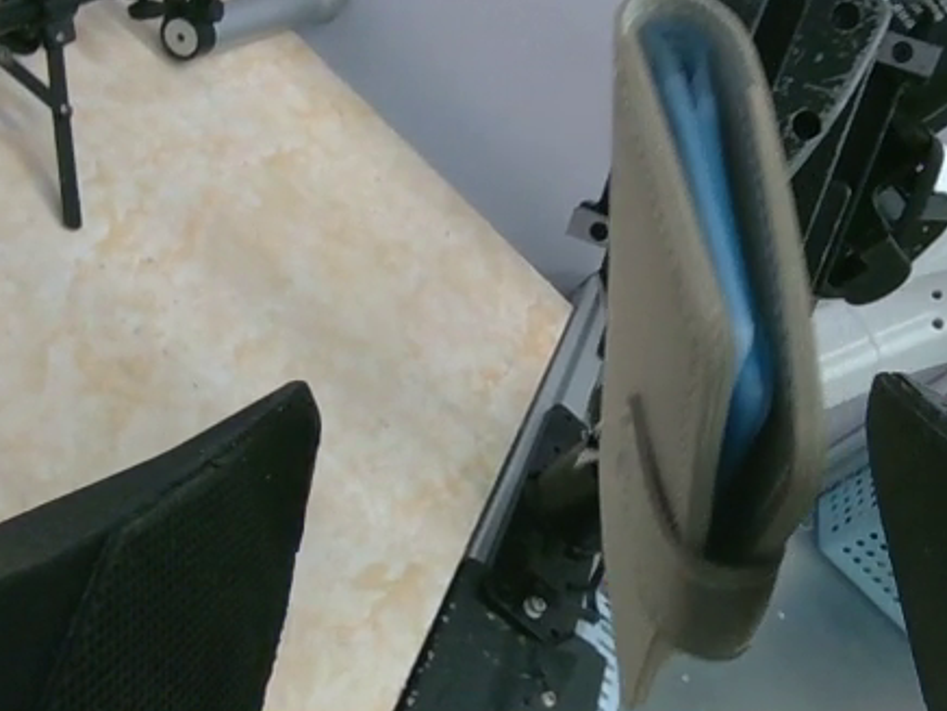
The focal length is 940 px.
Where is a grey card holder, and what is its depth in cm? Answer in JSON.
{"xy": [693, 568], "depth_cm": 11.6}
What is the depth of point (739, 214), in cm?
11.4
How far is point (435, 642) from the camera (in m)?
0.505
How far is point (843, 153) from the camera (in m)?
0.279
